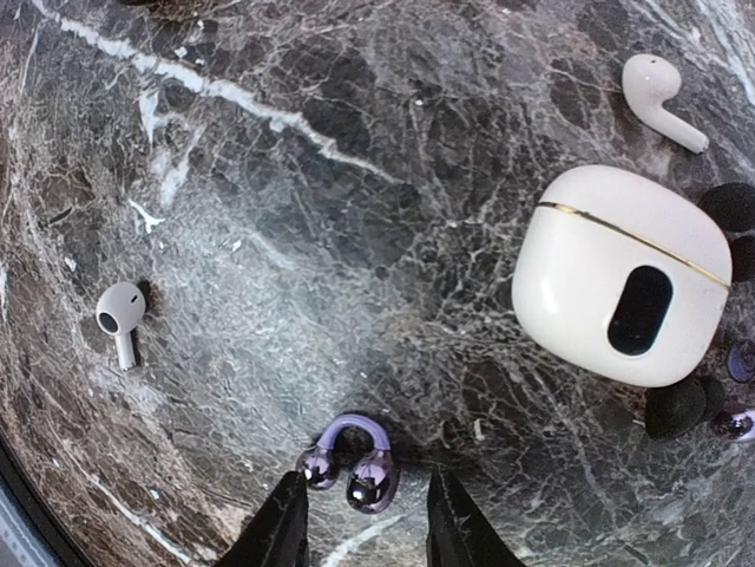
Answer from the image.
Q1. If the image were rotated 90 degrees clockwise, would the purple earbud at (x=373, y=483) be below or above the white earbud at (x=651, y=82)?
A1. above

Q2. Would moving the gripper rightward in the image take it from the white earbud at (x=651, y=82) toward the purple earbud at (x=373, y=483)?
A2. no

